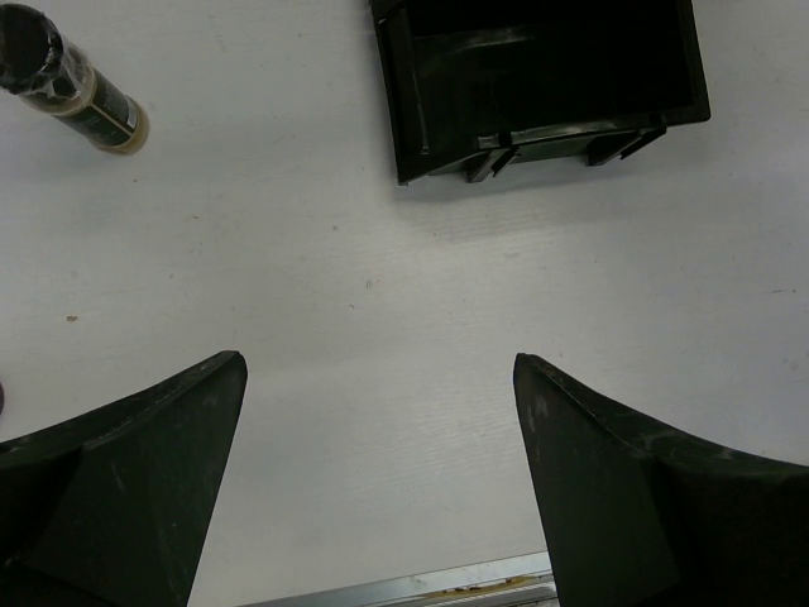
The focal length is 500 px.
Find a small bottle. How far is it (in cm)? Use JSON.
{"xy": [43, 68], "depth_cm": 23.5}
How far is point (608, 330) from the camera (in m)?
0.353
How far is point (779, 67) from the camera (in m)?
0.368
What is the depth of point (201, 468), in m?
0.119
